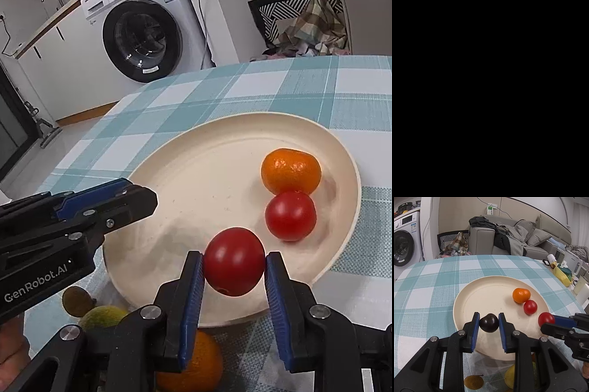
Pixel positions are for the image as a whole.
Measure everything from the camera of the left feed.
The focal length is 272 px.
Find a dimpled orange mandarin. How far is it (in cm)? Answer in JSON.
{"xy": [290, 171], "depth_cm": 17.7}
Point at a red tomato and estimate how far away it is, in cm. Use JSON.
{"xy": [235, 262], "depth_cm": 11.1}
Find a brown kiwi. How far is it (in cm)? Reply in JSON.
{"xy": [76, 301], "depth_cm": 17.4}
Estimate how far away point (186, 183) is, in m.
0.249
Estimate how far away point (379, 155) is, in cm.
20.7
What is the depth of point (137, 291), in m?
0.168
